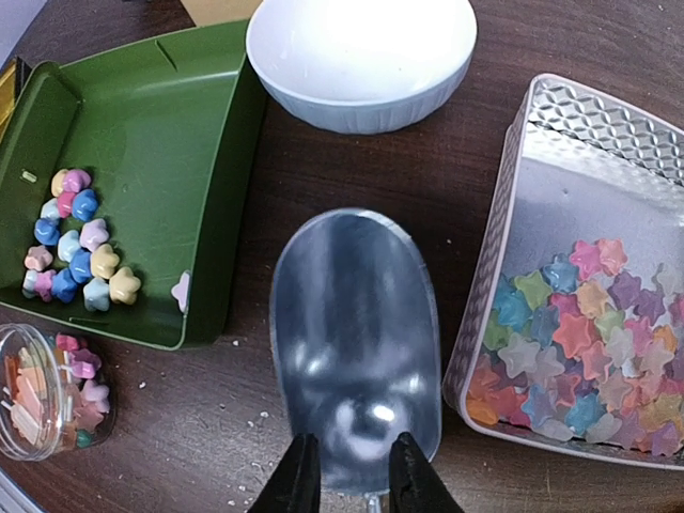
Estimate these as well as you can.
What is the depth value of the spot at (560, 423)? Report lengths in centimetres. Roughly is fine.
14 cm

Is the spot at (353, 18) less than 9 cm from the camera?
No

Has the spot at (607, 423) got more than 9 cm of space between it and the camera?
Yes

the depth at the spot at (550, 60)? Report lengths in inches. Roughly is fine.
8 in

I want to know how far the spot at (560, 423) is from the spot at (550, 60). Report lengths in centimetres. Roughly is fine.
23 cm

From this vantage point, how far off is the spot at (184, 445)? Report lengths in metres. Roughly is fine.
0.18 m

